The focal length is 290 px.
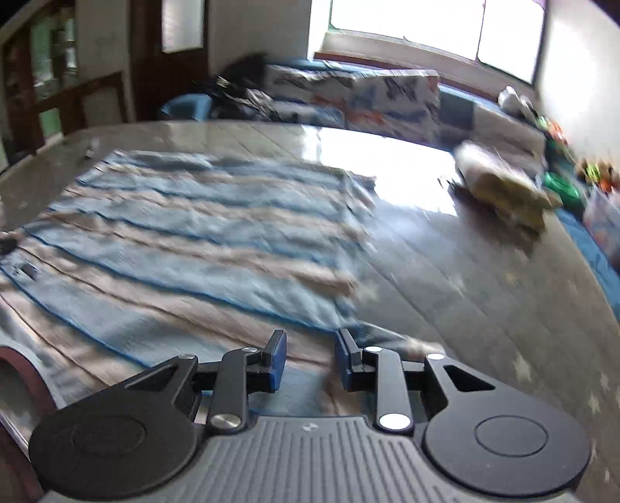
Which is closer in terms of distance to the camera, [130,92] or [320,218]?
[320,218]

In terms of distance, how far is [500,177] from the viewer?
31.1 centimetres

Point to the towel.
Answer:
(202, 232)

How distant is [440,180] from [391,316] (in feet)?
0.922

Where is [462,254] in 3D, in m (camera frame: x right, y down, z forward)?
(0.152, -0.014, 0.259)

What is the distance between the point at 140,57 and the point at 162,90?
0.436 m

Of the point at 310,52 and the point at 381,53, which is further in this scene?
the point at 381,53

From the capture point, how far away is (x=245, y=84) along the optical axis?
1500mm

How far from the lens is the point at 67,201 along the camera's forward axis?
283 millimetres

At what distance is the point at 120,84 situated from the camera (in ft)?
5.900

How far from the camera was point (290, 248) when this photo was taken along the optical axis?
237 mm

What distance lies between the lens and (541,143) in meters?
1.332

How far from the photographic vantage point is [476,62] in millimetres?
1734

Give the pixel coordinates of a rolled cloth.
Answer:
[504,186]

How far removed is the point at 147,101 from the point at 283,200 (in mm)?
2776

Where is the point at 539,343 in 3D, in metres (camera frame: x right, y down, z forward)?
(0.199, 0.065, 0.184)

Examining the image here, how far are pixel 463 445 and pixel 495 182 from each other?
1.250ft

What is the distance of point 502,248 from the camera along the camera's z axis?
0.276 m
